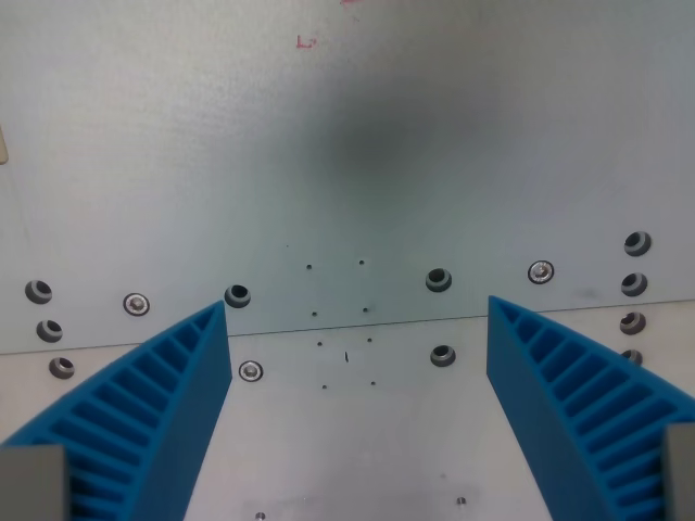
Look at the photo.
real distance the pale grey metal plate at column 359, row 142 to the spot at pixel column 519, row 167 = 106 millimetres
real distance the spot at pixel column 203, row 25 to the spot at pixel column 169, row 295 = 182 millimetres
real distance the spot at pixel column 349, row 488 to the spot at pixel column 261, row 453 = 77 millimetres
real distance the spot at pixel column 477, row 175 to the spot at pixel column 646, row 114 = 111 millimetres
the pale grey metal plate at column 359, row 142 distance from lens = 422 millimetres
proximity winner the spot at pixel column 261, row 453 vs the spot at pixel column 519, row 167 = the spot at pixel column 519, row 167
